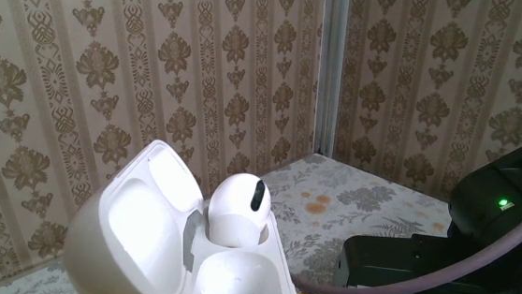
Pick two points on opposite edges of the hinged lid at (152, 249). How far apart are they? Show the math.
Real size ≈ 2.1 cm
Endpoints: (98, 191), (185, 285)
Apparent size = √((185 - 98)² + (285 - 191)²) = 128 px
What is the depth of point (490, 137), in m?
0.686
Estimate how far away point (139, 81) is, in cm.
63.2
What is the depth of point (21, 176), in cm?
56.5
